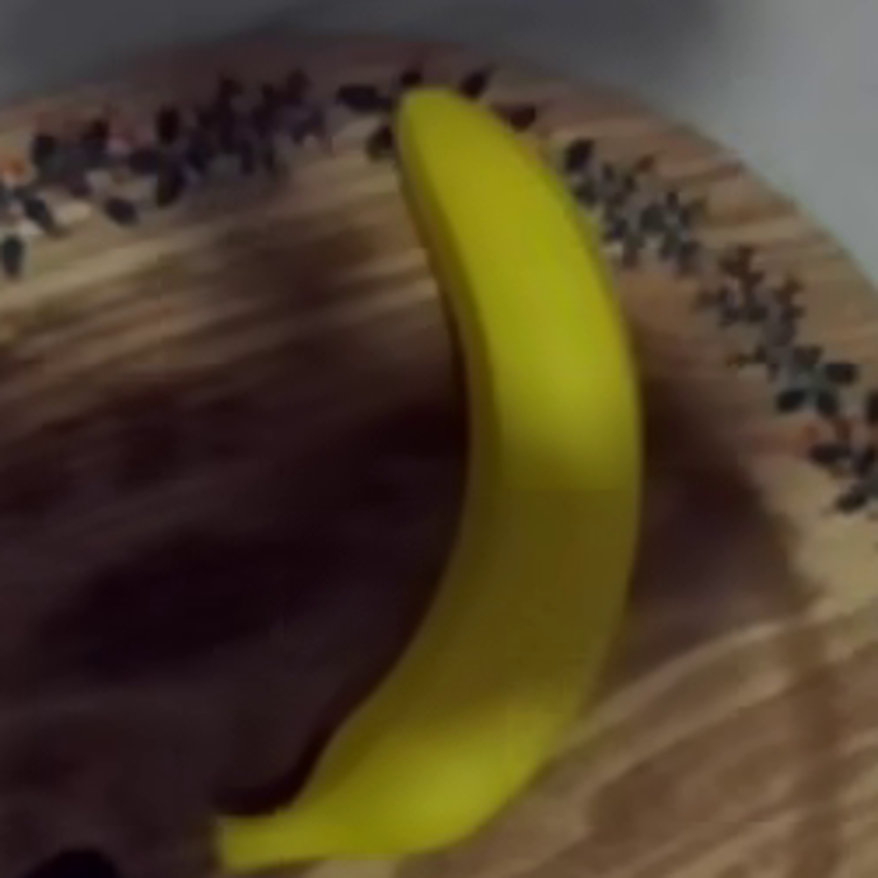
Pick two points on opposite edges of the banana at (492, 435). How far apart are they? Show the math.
Real size ≈ 12.5 cm
Opposite edges: (387, 858), (557, 175)
Size in the image = √((557 − 387)² + (858 − 175)²) = 704 px
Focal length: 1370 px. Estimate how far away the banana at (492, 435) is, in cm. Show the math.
Distance = focal length × real size / size in the image = 1370 × 12.5 / 704 = 24.3 cm
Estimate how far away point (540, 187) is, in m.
0.225
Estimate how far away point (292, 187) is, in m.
0.242
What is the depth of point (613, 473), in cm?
23.0
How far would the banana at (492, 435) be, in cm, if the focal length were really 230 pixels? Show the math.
Distance = focal length × real size / size in the image = 230 × 12.5 / 704 = 4.1 cm
